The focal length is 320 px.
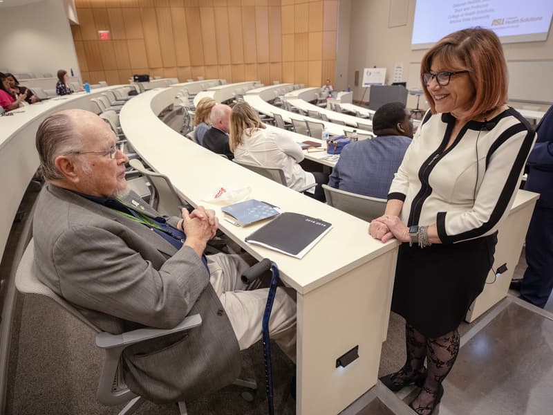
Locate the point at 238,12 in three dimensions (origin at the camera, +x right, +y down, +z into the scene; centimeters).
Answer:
(-141, -732, 1219)

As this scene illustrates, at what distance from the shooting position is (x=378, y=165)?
188cm

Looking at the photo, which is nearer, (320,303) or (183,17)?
(320,303)

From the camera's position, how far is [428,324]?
4.33ft

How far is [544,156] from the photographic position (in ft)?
5.84

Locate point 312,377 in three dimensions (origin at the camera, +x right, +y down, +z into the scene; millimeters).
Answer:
(133, 637, 1216)

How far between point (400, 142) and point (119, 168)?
4.77 ft

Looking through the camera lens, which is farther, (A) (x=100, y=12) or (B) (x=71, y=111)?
(A) (x=100, y=12)

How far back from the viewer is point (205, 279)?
45.3 inches

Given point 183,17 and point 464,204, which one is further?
point 183,17

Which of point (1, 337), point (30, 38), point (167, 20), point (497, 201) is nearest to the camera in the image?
point (497, 201)

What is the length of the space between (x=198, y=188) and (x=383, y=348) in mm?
1382

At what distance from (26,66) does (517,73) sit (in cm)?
1359

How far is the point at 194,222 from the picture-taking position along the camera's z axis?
1.35 m

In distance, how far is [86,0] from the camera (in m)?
11.4

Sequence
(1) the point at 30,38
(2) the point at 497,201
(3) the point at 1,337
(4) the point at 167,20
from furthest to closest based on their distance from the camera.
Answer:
(4) the point at 167,20 > (1) the point at 30,38 > (3) the point at 1,337 > (2) the point at 497,201

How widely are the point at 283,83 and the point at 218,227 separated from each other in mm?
12565

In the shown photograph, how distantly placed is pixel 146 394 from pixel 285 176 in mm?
1781

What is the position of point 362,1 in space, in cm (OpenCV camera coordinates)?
(298, -711, 1124)

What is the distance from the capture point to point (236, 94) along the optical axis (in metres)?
9.55

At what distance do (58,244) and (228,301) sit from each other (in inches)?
25.4

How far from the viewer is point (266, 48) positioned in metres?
12.8

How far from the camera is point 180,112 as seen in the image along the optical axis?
9828 mm
